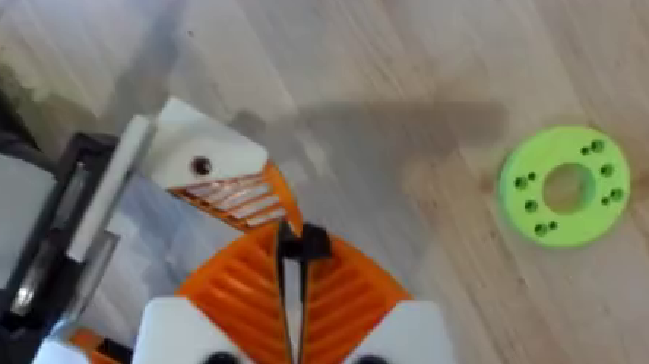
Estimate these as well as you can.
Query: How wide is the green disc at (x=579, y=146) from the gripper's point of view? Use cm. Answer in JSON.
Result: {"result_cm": 9.0}
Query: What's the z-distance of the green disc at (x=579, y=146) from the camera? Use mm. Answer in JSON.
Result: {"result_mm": 379}
